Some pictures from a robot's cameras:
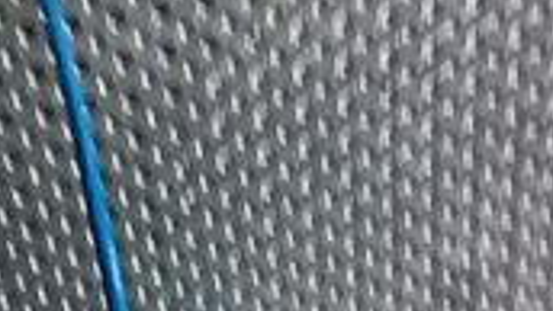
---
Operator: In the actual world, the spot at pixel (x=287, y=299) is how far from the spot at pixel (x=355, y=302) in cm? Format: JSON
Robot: {"value_cm": 3.9}
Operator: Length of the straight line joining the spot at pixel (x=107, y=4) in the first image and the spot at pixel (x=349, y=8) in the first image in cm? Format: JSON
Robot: {"value_cm": 10.6}
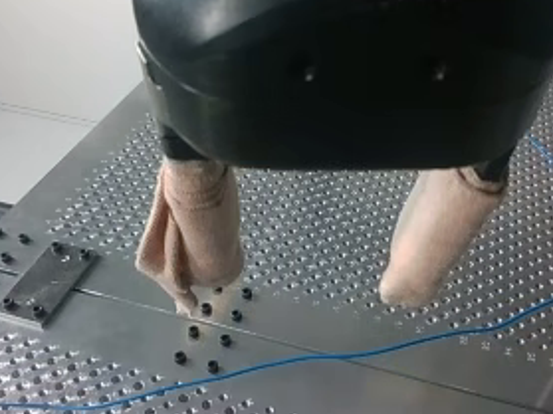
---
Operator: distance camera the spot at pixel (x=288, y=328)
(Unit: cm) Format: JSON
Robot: {"value_cm": 55.6}
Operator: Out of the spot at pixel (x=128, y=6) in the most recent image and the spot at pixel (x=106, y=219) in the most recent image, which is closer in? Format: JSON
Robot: {"value": "spot at pixel (x=106, y=219) in the most recent image"}
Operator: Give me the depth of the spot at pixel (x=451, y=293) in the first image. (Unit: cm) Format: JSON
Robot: {"value_cm": 53.9}
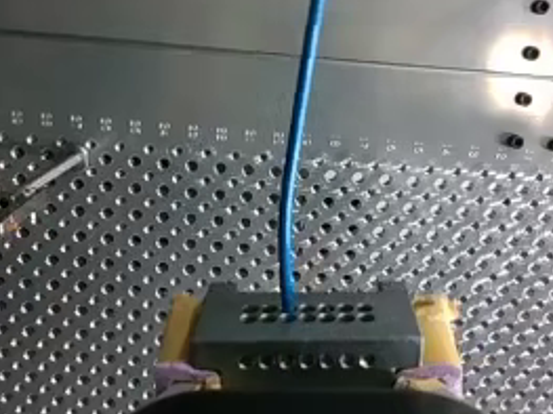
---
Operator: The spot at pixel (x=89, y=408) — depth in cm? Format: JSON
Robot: {"value_cm": 51.0}
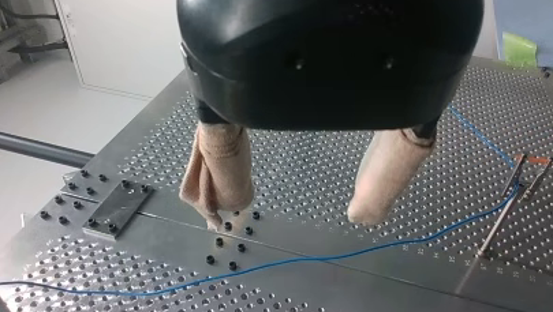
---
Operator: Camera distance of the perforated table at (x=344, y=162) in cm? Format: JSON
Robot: {"value_cm": 69.0}
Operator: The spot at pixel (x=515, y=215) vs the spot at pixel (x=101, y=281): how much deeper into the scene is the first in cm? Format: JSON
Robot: {"value_cm": 11.7}
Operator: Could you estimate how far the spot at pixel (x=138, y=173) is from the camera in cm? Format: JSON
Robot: {"value_cm": 64.3}
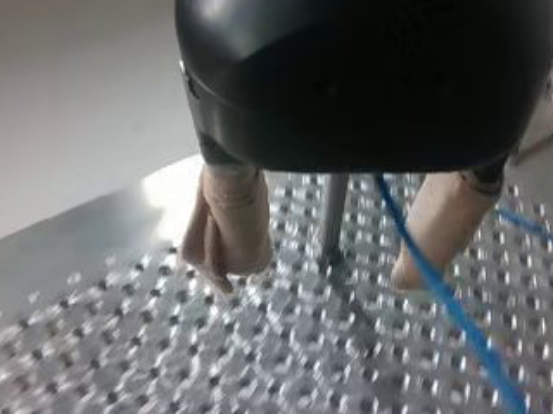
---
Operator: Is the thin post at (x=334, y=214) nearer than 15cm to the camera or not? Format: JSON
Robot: {"value": false}
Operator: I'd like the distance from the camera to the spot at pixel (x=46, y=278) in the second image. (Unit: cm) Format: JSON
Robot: {"value_cm": 58.3}
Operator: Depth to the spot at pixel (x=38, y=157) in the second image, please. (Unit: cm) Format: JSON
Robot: {"value_cm": 184.6}
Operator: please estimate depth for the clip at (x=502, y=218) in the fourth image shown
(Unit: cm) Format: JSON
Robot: {"value_cm": 51.0}
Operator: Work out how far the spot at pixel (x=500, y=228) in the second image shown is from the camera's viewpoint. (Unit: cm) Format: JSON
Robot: {"value_cm": 68.0}
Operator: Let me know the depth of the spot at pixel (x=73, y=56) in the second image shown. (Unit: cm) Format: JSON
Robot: {"value_cm": 185.1}
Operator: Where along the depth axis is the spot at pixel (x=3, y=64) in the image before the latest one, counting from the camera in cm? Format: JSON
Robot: {"value_cm": 207.4}
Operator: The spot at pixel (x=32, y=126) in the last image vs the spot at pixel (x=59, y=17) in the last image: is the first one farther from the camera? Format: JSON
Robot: {"value": false}
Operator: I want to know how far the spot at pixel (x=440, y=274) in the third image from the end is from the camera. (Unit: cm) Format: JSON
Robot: {"value_cm": 48.1}
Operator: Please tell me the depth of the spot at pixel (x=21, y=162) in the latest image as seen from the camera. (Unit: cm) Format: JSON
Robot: {"value_cm": 34.2}
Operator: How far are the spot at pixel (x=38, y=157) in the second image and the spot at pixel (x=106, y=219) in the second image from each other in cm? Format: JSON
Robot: {"value_cm": 130.8}
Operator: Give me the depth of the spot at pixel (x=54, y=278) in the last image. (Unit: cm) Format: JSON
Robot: {"value_cm": 27.9}
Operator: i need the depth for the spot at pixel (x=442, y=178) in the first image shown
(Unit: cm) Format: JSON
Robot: {"value_cm": 50.0}
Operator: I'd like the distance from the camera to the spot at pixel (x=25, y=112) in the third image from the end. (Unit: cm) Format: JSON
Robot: {"value_cm": 44.7}
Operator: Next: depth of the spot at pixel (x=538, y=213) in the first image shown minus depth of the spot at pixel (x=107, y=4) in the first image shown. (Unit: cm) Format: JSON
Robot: {"value_cm": 9.3}
